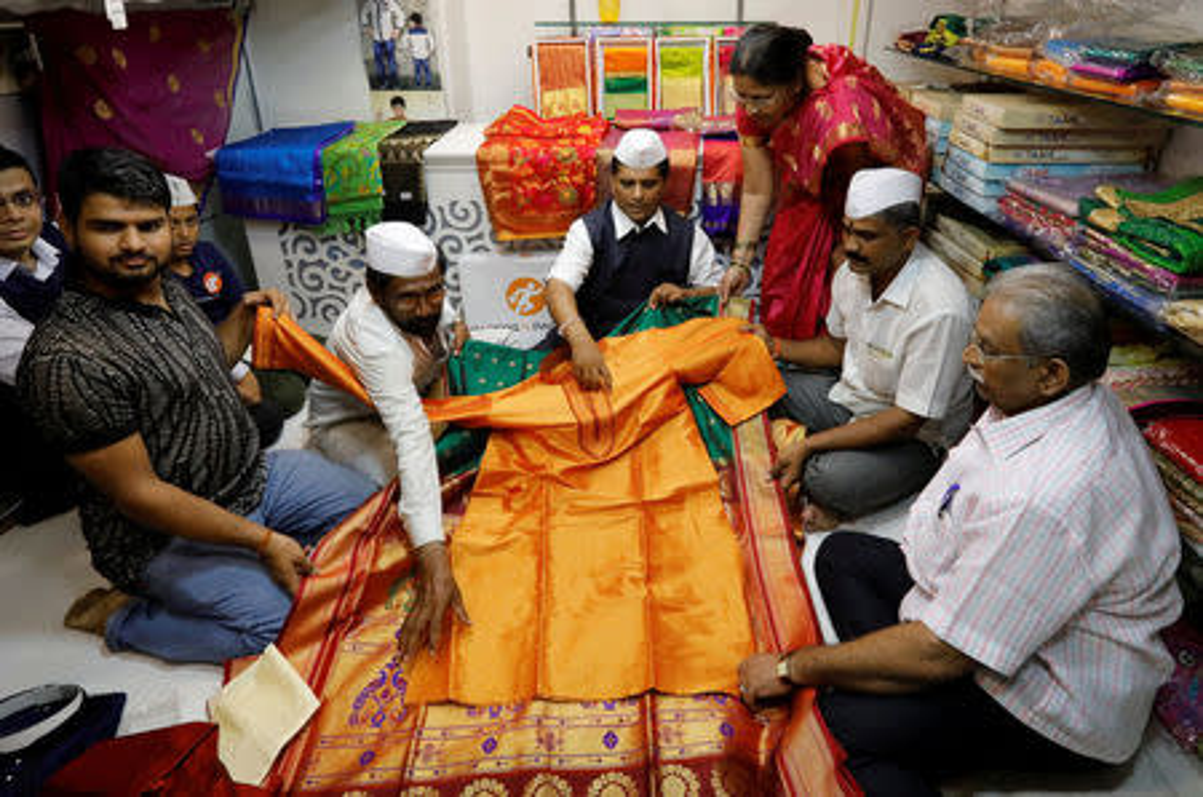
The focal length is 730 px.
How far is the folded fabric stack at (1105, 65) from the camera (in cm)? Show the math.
Endpoints: (1036, 65), (1161, 78)
Real size ≈ 30.2 cm
Size in the image = √((1161 - 1036)² + (78 - 65)²) = 126 px
Distance from the camera = focal length × real size / size in the image = 730 × 30.2 / 126 = 175.0 cm
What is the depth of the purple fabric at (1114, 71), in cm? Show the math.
Endpoints: (1070, 69), (1158, 75)
Real size ≈ 20.5 cm
Size in the image = √((1158 - 1070)² + (75 - 69)²) = 88 px
Distance from the camera = focal length × real size / size in the image = 730 × 20.5 / 88 = 170.1 cm
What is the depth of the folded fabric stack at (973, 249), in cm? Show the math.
Endpoints: (926, 228), (1033, 259)
Real size ≈ 35.8 cm
Size in the image = √((1033 - 926)² + (259 - 228)²) = 111 px
Distance from the camera = focal length × real size / size in the image = 730 × 35.8 / 111 = 235.4 cm
